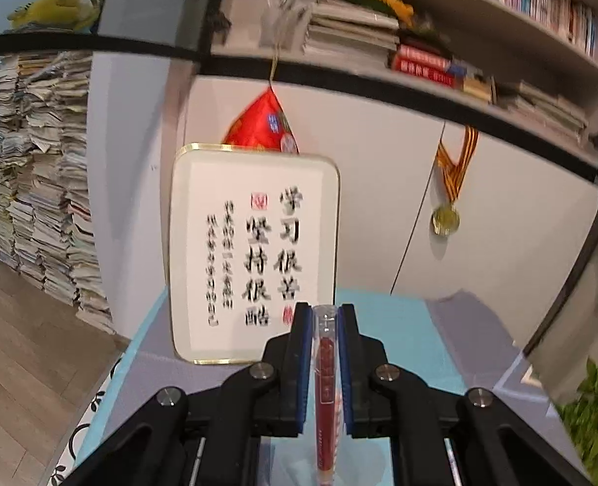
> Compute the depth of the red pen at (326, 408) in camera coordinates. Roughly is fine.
About 11 centimetres
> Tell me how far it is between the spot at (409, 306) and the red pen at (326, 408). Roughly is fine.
About 42 centimetres
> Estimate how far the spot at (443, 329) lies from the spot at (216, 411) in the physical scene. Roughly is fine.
About 46 centimetres
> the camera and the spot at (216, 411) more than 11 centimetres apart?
No
